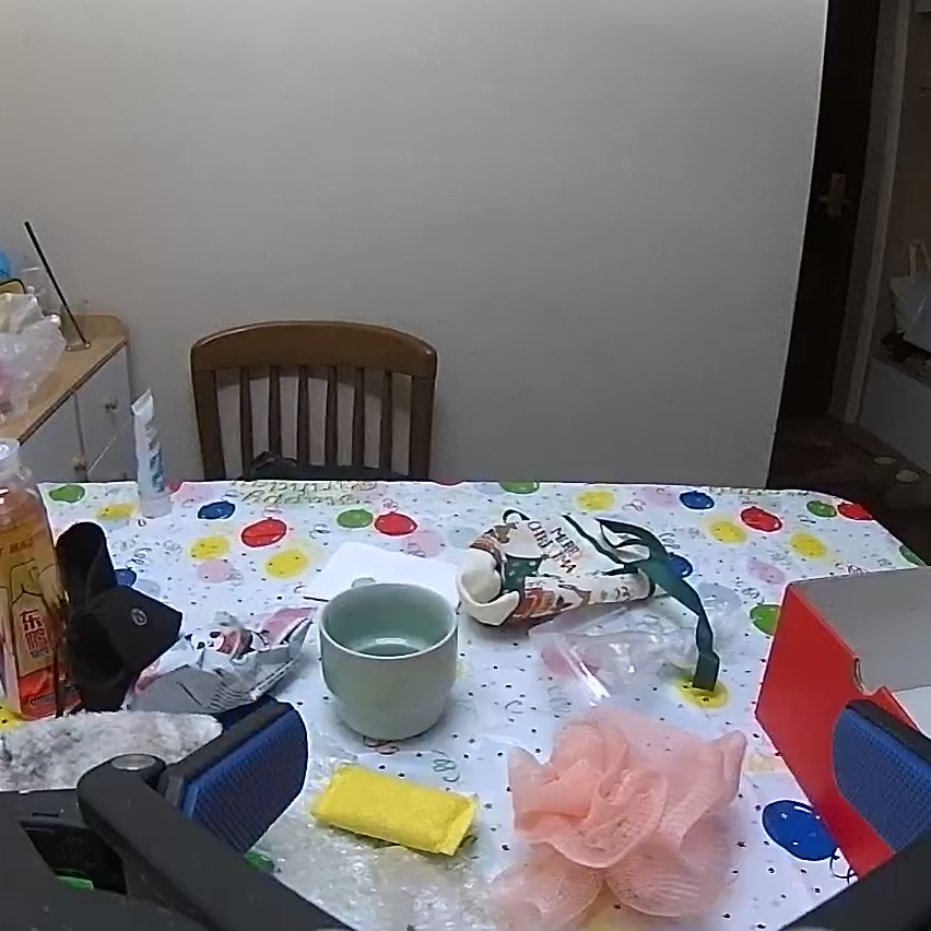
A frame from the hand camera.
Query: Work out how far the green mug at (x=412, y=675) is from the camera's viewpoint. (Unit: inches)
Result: 19.0
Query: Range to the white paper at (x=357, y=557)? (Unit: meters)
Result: 0.718
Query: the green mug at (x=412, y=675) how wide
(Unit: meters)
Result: 0.084
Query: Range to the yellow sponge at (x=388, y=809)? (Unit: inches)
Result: 16.7
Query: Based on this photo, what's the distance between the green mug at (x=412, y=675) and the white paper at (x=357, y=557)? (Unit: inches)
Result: 10.3
